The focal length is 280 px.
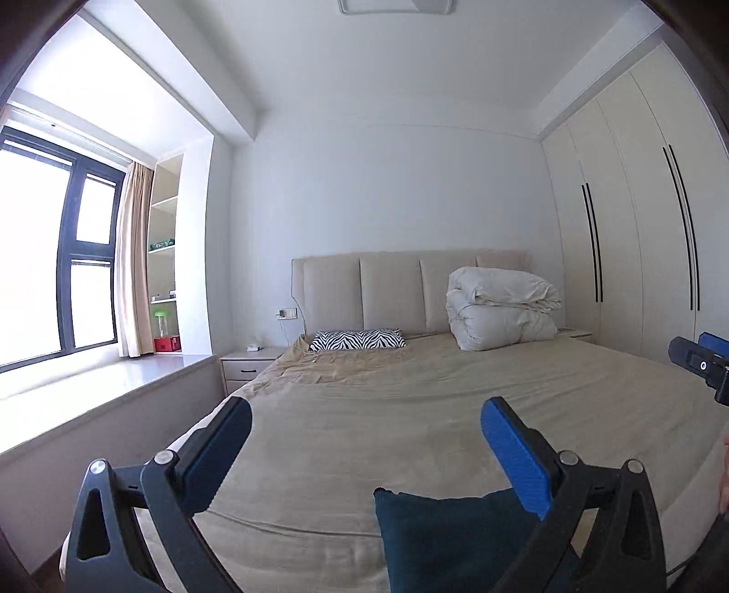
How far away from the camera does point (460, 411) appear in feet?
2.442

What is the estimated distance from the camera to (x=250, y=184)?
2.281m

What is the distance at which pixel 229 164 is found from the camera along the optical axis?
2.222 metres

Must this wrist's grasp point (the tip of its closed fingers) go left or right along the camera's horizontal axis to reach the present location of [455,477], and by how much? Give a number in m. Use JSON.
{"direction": "right", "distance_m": 0.172}

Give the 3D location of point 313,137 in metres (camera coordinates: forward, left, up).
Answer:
(2.211, 0.483, 1.678)

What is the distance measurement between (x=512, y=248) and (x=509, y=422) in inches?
101.87

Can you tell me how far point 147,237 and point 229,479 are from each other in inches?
103.96

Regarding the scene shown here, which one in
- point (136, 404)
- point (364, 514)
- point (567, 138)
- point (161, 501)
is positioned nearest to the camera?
point (161, 501)

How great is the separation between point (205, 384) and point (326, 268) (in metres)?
1.314

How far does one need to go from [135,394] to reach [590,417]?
1.910 metres

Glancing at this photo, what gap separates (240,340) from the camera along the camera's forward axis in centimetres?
239.7

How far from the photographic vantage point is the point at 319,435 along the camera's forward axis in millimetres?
655

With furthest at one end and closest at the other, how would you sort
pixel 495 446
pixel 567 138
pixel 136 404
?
pixel 567 138 → pixel 136 404 → pixel 495 446

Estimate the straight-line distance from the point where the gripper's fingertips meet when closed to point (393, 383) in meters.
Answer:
0.971

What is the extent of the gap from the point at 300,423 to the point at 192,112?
2.389 metres

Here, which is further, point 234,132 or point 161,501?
point 234,132

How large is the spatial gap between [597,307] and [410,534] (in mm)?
2512

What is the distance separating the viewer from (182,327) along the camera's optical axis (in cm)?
200.3

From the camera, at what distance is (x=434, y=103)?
2113 mm

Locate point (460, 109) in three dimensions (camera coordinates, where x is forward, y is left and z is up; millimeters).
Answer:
(2106, -955, 2057)

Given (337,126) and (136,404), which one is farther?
(337,126)

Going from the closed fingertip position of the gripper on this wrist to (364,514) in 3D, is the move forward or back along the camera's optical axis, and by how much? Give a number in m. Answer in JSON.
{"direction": "forward", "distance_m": 0.237}

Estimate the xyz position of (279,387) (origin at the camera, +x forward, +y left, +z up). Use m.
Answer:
(1.053, 0.341, -0.284)

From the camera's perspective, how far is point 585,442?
43.6 centimetres

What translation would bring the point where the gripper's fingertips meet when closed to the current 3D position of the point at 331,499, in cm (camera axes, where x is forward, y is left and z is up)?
(27.6, 5.8, -28.2)

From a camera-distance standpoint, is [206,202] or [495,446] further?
[206,202]

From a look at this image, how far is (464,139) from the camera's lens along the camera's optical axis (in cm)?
215.1
